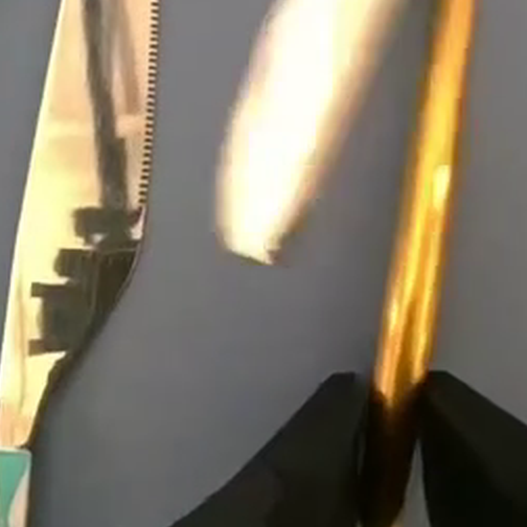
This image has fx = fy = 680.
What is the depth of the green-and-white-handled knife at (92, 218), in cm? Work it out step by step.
Physical size ≈ 1.8 cm
Endpoints: (22, 207), (142, 227)
Apparent size = √((142 - 22)² + (227 - 207)²) = 122 px
Distance from the camera = focal length · physical size / apparent size = 680 · 1.8 / 122 = 10.0 cm
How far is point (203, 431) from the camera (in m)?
0.101
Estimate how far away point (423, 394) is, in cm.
10.0
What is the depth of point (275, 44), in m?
0.103
